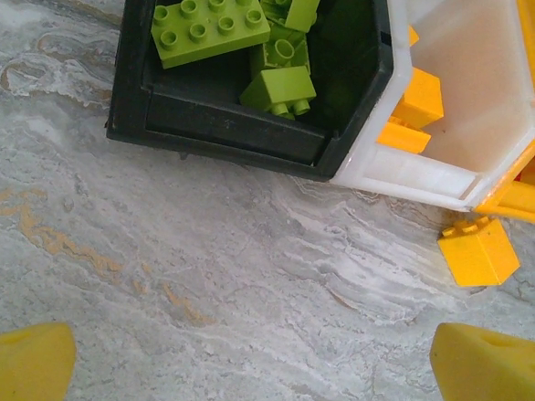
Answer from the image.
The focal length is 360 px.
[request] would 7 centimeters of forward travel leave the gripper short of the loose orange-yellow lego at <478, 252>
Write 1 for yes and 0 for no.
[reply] 1
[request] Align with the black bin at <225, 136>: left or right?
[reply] left
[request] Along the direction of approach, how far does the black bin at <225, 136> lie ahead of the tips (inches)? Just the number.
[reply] 4.0
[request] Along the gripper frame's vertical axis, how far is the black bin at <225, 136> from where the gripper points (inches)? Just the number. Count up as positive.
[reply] 1.1
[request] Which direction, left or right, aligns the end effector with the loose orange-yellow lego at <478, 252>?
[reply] right
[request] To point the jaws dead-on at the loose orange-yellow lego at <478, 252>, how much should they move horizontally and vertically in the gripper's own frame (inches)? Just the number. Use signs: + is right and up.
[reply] [6.3, -2.5]
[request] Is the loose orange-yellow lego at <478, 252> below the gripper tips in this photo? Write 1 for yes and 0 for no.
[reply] 0
